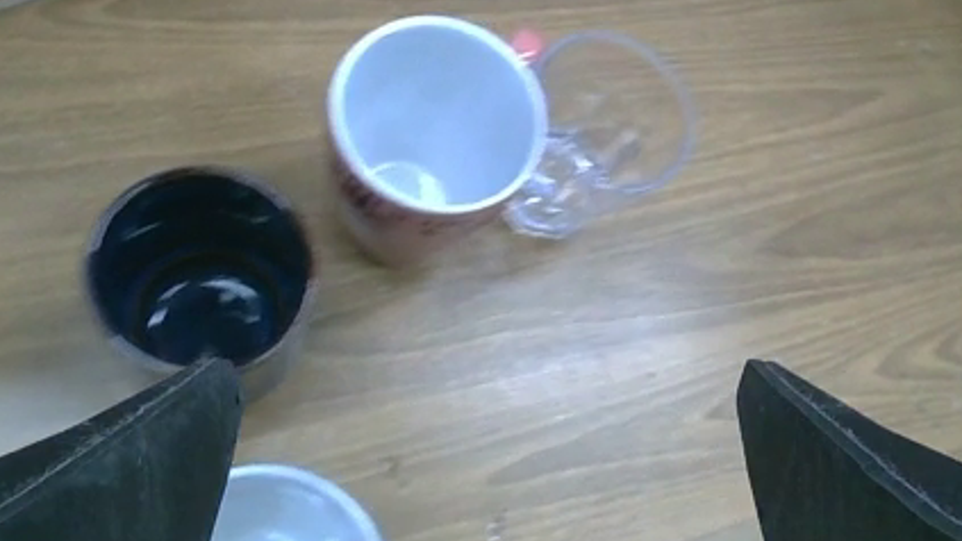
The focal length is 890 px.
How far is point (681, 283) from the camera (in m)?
0.388
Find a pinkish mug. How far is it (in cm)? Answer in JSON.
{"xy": [435, 103], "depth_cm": 31.7}
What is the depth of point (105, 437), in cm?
10.8
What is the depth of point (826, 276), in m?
0.412
